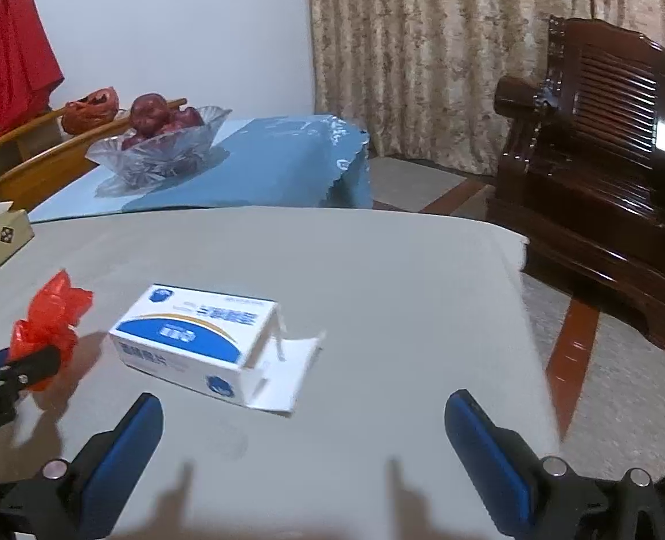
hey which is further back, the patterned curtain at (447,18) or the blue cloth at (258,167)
the patterned curtain
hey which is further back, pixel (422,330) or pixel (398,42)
pixel (398,42)
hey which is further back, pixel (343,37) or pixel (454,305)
pixel (343,37)
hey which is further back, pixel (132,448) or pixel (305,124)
pixel (305,124)
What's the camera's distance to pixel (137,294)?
about 27.5 cm
